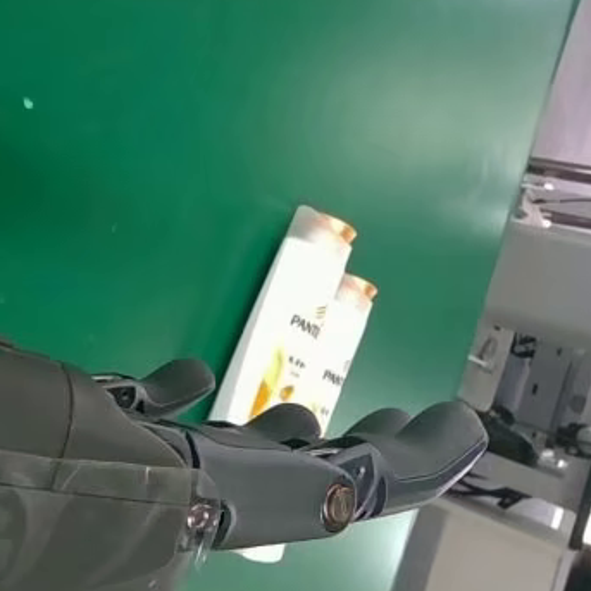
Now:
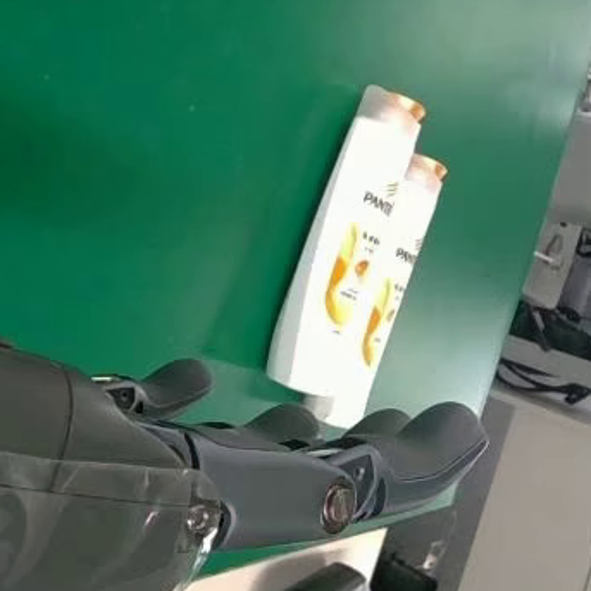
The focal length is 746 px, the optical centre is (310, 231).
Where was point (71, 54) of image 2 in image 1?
out of view
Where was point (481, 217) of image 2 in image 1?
[413, 332]
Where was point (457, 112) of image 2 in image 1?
[391, 228]
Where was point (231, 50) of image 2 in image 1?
[159, 171]
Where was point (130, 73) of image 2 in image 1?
[48, 195]
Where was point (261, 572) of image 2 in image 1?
out of view
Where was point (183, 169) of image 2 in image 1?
[101, 292]
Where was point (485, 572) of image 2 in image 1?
out of view
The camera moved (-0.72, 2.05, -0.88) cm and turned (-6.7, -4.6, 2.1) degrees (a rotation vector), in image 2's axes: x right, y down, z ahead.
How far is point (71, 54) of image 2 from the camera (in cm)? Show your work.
Same point in image 1: out of view, so can't triangulate
Estimated depth ≈ 29.6 cm
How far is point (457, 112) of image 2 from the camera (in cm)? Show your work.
Same point in image 1: (391, 228)
Lens distortion: small
With the camera's turn undone = (391, 228) rotated by (6.7, 4.6, -2.1) degrees = (451, 136)
Parallax in y = 136 - 112 = 24 px
Pixels from centre = 136 - 231 = -95 px
Depth = (focal length * move down - pixels from centre * move ahead) / parallax = (746 * 2.05 - (-95) * (-0.88)) / 24 = (1529.3 - 83.6) / 24 = 1445.7 / 24 = 60.2 cm
